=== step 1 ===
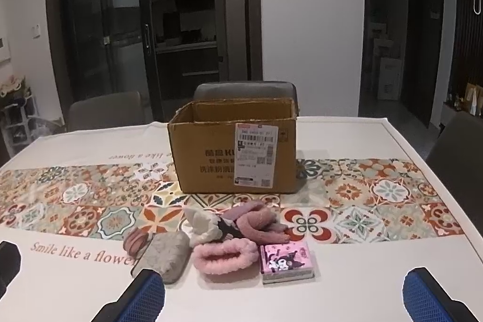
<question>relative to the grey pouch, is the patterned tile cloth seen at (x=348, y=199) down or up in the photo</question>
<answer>up</answer>
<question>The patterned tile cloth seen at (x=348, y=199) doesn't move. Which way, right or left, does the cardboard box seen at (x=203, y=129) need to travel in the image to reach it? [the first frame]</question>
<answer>right</answer>
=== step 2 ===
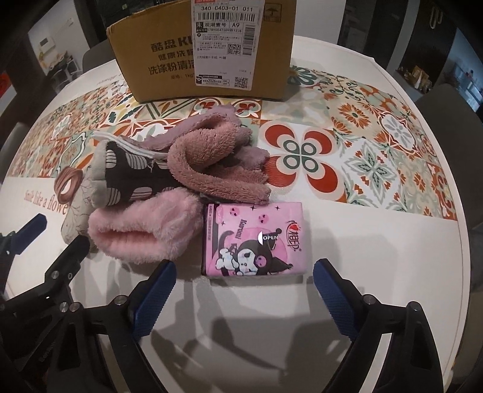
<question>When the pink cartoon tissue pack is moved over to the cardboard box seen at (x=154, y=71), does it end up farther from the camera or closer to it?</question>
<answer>farther</answer>
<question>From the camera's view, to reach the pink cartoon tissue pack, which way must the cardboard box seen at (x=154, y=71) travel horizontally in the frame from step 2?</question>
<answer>right</answer>
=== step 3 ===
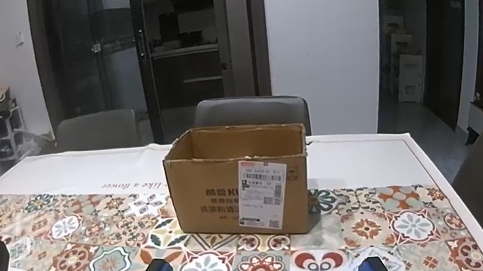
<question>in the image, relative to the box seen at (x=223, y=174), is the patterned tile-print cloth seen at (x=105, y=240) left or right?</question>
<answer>left</answer>
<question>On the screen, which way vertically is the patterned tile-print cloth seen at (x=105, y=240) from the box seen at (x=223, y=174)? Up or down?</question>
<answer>down</answer>
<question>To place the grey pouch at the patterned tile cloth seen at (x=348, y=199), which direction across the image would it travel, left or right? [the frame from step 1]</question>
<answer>right</answer>
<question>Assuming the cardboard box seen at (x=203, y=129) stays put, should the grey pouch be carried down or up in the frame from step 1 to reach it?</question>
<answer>up</answer>
